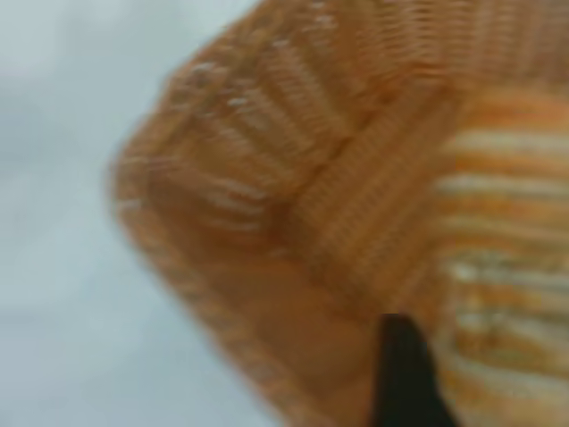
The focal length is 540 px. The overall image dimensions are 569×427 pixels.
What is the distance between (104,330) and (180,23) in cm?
20.4

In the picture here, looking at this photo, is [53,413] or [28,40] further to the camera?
[28,40]

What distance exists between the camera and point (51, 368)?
0.33m

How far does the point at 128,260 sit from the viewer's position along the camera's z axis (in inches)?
12.90

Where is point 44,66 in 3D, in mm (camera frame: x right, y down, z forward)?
(-173, -106, 395)

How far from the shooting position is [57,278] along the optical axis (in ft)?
1.12

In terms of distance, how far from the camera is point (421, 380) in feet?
0.31

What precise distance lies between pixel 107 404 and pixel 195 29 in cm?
23.8

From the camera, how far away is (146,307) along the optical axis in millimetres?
315

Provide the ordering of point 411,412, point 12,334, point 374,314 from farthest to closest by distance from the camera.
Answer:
point 12,334 > point 374,314 > point 411,412

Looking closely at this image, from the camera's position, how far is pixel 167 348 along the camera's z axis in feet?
1.00

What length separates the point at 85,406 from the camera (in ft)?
1.02

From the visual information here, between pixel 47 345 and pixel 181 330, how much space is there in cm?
9.0

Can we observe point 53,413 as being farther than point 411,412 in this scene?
Yes

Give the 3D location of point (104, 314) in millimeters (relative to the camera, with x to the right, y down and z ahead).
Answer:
(-107, 60, 323)

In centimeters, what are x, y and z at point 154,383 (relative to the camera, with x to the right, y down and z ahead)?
(-7.2, 9.5, 30.2)

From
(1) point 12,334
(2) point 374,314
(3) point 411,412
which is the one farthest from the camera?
(1) point 12,334

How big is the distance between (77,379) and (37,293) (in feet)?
0.21

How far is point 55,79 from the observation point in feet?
1.27

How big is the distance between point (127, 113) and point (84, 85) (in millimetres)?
46

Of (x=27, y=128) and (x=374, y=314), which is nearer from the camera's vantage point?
(x=374, y=314)

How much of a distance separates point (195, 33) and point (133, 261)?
153 mm

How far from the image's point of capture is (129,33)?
0.38 metres
